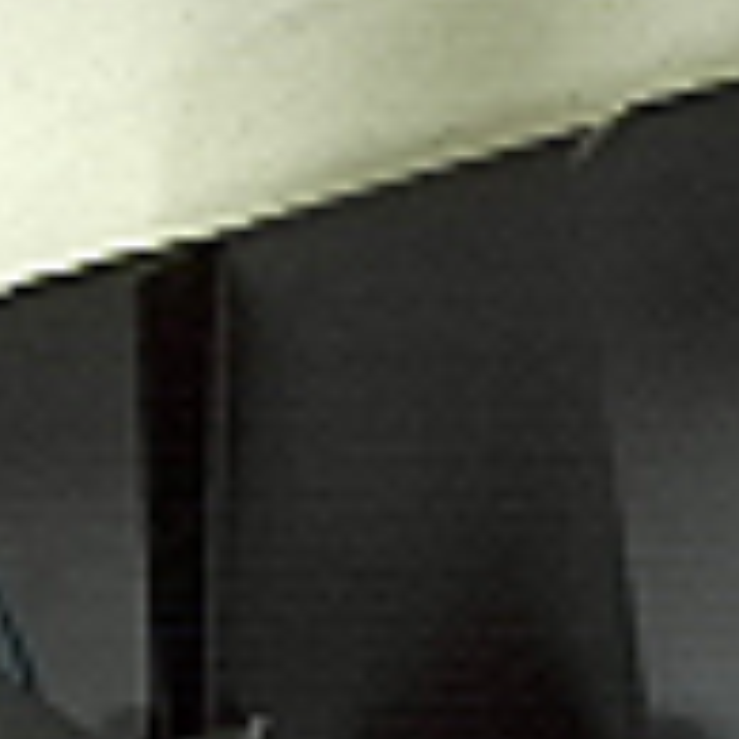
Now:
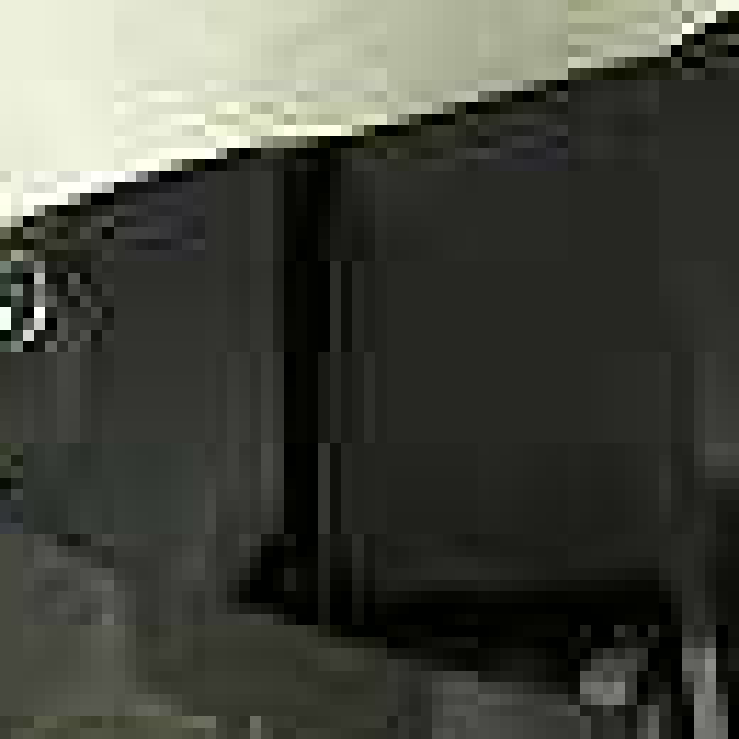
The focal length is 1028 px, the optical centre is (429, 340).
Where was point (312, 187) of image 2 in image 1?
[184, 296]
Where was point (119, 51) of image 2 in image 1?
[26, 98]
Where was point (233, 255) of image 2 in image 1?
[89, 388]
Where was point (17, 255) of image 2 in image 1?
out of view
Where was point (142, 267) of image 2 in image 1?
out of view
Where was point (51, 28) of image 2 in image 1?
out of view
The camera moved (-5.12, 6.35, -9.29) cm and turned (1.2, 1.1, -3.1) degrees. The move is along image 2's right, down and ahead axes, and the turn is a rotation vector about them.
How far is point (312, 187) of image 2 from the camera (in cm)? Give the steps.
Same point in image 1: (184, 296)
Lens distortion: small
Without the rotation = (184, 296) rotated by (-1.2, -1.1, 3.1) degrees = (165, 304)
Shift in x = 165 - 312 = -147 px
Pixels from centre = 165 - 429 = -264 px
Depth = (focal length · move right - pixels from centre · move ahead) / shift = (1028 · (-5.12) - (-264) · (-9.29)) / (-147) = (-5263.36 - 2452.56) / (-147) = -7715.92 / (-147) = 52.5 cm
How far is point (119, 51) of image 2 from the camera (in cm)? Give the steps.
Same point in image 1: (26, 98)
Lens distortion: small
Without the rotation = (26, 98) rotated by (-1.2, -1.1, 3.1) degrees = (18, 97)
Shift in x = 18 - 119 = -101 px
Pixels from centre = 18 - 429 = -411 px
Depth = (focal length · move right - pixels from centre · move ahead) / shift = (1028 · (-5.12) - (-411) · (-9.29)) / (-101) = (-5263.36 - 3818.19) / (-101) = -9081.55 / (-101) = 89.9 cm
